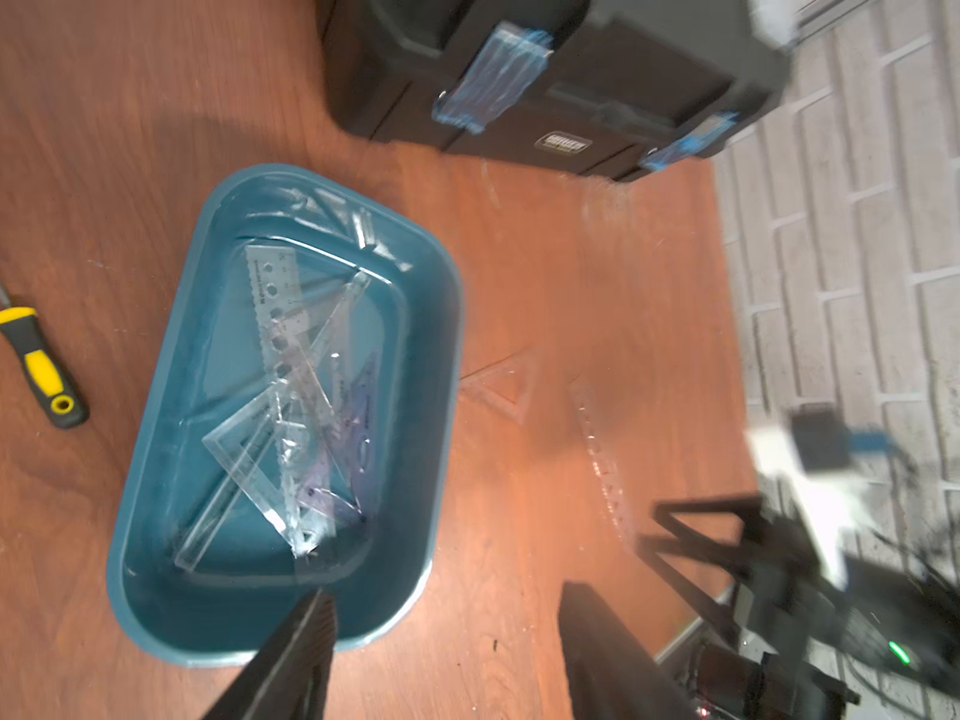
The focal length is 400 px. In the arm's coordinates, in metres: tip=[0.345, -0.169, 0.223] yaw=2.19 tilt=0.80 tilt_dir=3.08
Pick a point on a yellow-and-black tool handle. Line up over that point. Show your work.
Yellow-and-black tool handle: at (54, 388)
Going straight down, the gripper lands at: (283, 481)
Gap right in the image: about -0.115 m
Gap up in the image: about 0.055 m
Image right, in the arm's axes = (cos(yaw), sin(yaw)) = (cos(2.19), sin(2.19)) = (-0.580, 0.814)
Image up, in the arm's axes = (-sin(yaw), cos(yaw)) = (-0.814, -0.580)
Move = gap right * image right + gap up * image up = -0.115 * (-0.580, 0.814) + 0.055 * (-0.814, -0.580) = (0.022, -0.126) m
New position = tip + move = (0.345, -0.169) + (0.022, -0.126) = (0.367, -0.295) m
Distance to move = sqrt(0.022^2 + (-0.126)^2) = 0.128 m
Lined up already (within 0.02 m)? 0.128 >= 0.02, so no
